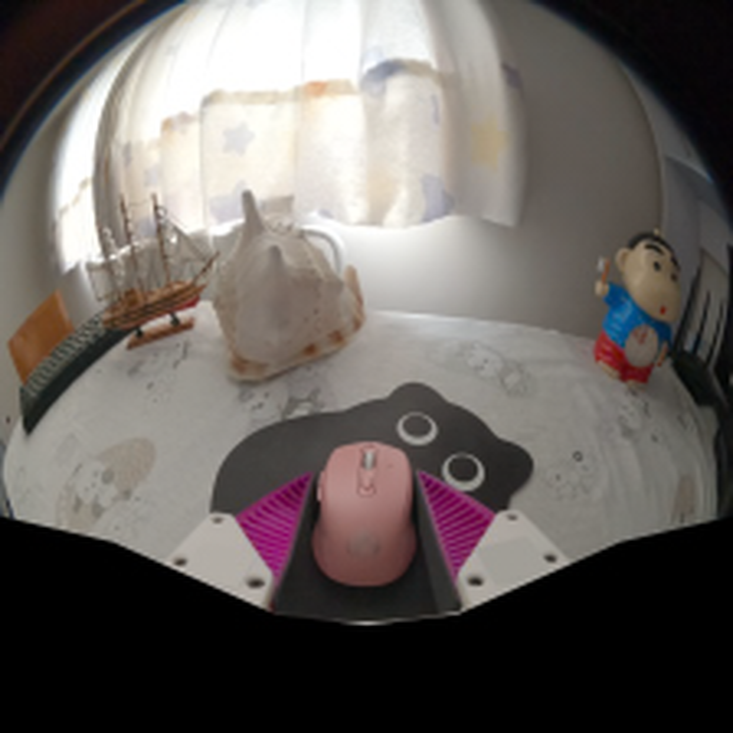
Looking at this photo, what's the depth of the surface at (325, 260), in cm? I'd estimate 32.6 centimetres.
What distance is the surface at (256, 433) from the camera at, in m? Looks like 0.240 metres.
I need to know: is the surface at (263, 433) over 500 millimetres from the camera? No.
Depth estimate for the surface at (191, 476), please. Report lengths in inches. About 7.8 inches from the camera.
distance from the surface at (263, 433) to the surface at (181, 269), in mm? Roughly 295 millimetres in a straight line.
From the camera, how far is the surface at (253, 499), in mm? 189 millimetres, roughly.
